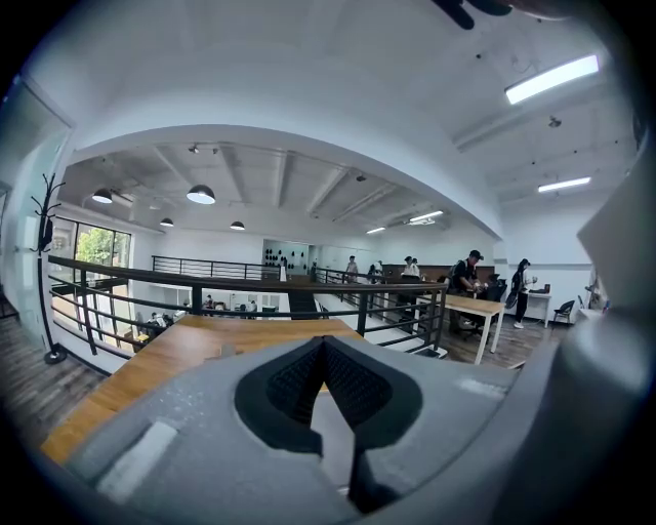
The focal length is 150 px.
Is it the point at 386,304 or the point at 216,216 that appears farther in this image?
the point at 216,216

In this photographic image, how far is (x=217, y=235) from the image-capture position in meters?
5.857

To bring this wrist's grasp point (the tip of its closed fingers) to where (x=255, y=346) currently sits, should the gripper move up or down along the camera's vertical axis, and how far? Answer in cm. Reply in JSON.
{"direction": "down", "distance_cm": 33.3}

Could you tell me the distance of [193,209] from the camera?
5274 millimetres

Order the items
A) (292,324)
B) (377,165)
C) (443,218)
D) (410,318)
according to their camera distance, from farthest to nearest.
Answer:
1. (443,218)
2. (410,318)
3. (377,165)
4. (292,324)

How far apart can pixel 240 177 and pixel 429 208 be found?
21.471 feet

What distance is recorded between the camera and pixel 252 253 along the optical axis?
644.8 centimetres

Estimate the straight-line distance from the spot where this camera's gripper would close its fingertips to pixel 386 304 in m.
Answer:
3.375

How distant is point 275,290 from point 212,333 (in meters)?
0.516

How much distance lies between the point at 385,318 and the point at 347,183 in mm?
3957

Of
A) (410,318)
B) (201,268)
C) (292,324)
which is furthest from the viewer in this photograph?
(201,268)

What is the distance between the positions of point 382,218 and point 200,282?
6.780 m

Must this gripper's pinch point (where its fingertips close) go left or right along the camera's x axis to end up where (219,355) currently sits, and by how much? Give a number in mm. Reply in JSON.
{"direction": "left", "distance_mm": 429}

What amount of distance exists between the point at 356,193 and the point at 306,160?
210.6cm

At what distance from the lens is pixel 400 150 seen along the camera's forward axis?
1479 millimetres

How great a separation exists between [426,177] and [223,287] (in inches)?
95.04

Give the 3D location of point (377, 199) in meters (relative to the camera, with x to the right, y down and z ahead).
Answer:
(1.773, -2.140, 5.053)

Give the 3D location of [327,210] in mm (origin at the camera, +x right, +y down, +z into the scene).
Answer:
(24, -2206, 6637)

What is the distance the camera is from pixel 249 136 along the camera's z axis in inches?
41.58

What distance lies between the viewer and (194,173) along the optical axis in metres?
3.535

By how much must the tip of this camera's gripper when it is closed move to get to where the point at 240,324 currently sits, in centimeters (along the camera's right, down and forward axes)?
(-51.5, 32.2, 69.0)

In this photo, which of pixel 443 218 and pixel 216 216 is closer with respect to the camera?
pixel 443 218

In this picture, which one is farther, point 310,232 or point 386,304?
point 310,232

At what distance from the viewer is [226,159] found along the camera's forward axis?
3112 millimetres

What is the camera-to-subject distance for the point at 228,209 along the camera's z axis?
5.829m

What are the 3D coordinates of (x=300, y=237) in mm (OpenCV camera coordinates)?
(-1182, -1054, 6900)

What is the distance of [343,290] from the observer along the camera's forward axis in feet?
4.120
